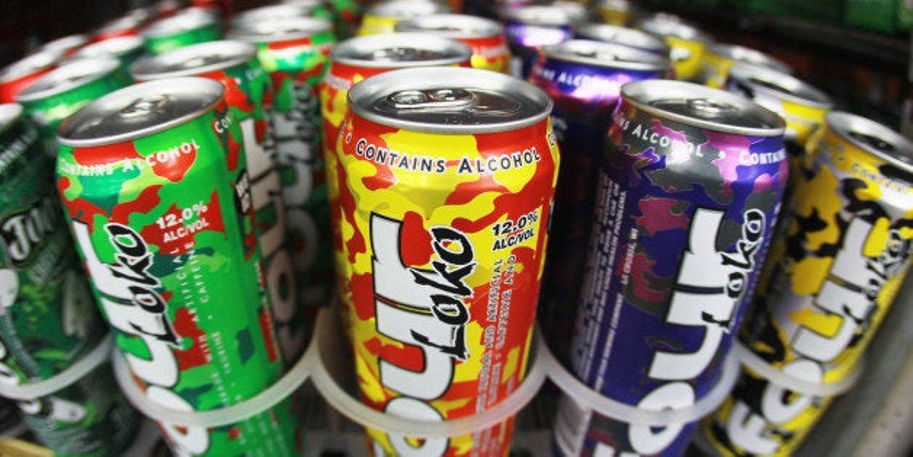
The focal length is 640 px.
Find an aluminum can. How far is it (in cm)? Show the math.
Pixel: (260, 163)
Edges: (211, 41), (298, 355)
Span in the image = √((298 − 211)² + (355 − 41)²) = 326 px
Actual span ≈ 13.4 cm
Depth = focal length × actual span ÷ span in the image = 640 × 13.4 ÷ 326 = 26.3 cm
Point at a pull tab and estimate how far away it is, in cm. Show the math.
Pixel: (432, 99)
Edges: (387, 99), (474, 98)
Span in the image = √((474 − 387)² + (99 − 98)²) = 87 px
Actual span ≈ 3.0 cm
Depth = focal length × actual span ÷ span in the image = 640 × 3.0 ÷ 87 = 22.1 cm
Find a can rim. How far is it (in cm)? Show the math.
Pixel: (447, 83)
Edges: (348, 93), (553, 102)
Span in the image = √((553 − 348)² + (102 − 93)²) = 205 px
Actual span ≈ 7.3 cm
Depth = focal length × actual span ÷ span in the image = 640 × 7.3 ÷ 205 = 22.8 cm
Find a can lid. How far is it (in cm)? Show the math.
Pixel: (449, 101)
Edges: (349, 96), (551, 104)
Span in the image = √((551 − 349)² + (104 − 96)²) = 202 px
Actual span ≈ 6.9 cm
Depth = focal length × actual span ÷ span in the image = 640 × 6.9 ÷ 202 = 21.9 cm
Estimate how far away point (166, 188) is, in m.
0.196
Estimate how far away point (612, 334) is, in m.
0.235
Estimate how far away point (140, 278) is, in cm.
20.3
